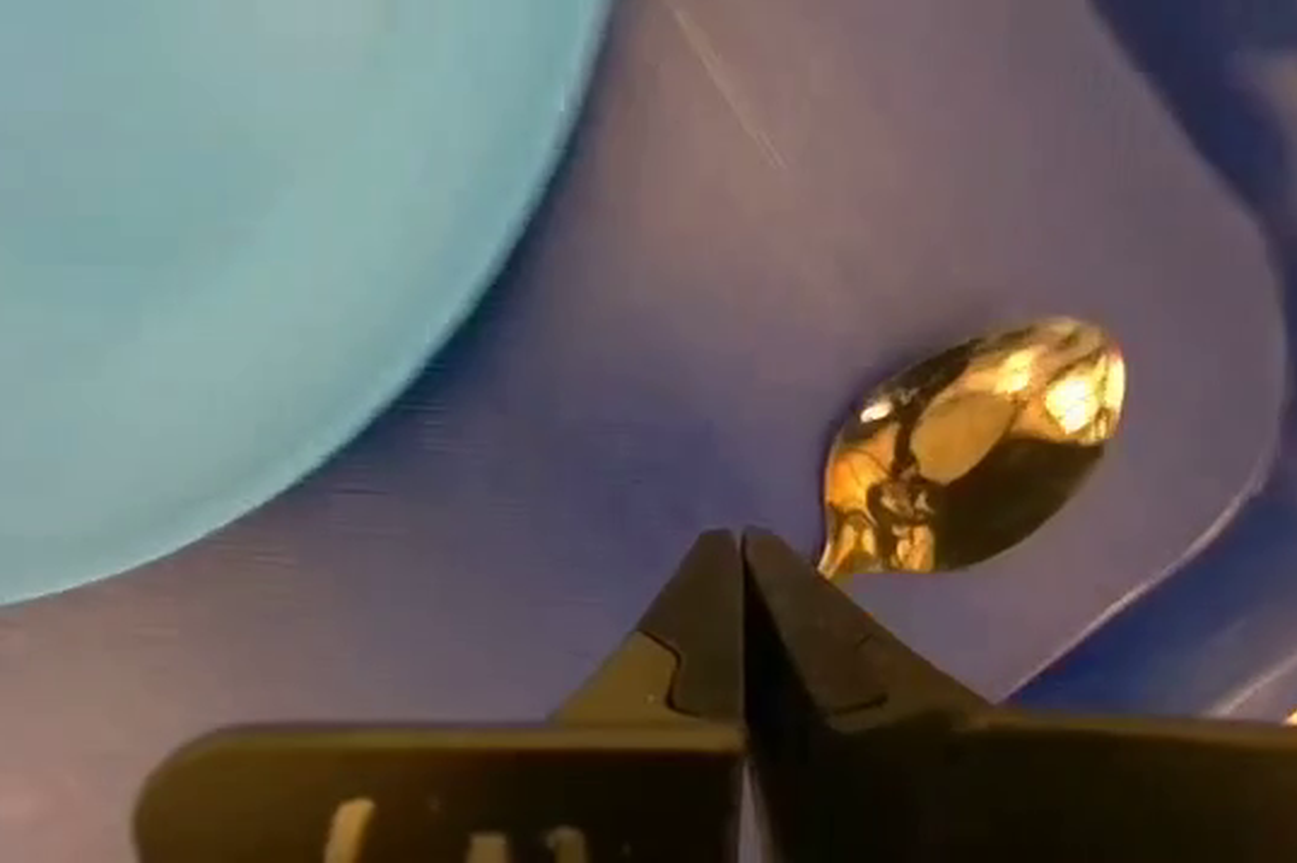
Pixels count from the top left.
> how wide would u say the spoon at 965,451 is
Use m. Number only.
0.034
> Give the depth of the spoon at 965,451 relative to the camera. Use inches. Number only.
5.0
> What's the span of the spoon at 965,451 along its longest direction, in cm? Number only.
5.3
